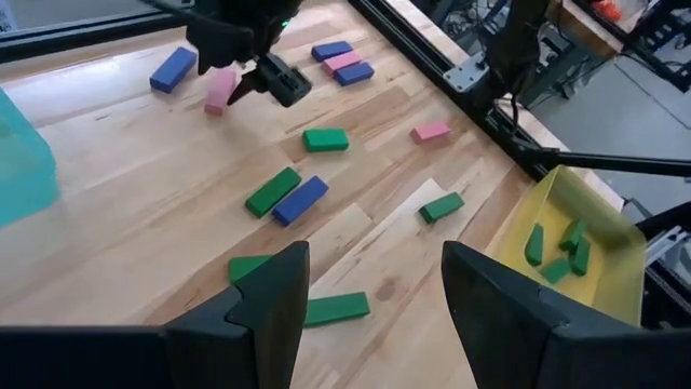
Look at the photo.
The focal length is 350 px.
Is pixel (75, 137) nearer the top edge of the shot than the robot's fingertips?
Yes.

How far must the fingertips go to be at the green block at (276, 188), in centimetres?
My estimate: 32.6 centimetres.

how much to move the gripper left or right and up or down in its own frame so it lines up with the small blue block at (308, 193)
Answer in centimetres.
It's 6.0 centimetres left and 8.8 centimetres down.

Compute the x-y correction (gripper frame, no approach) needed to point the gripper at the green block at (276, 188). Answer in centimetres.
Shift 9.6 centimetres left and 7.8 centimetres down.

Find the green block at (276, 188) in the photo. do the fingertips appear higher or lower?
In the photo, the fingertips appear lower than the green block at (276, 188).

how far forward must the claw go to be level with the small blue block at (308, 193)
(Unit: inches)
That'd be 12.2 inches.

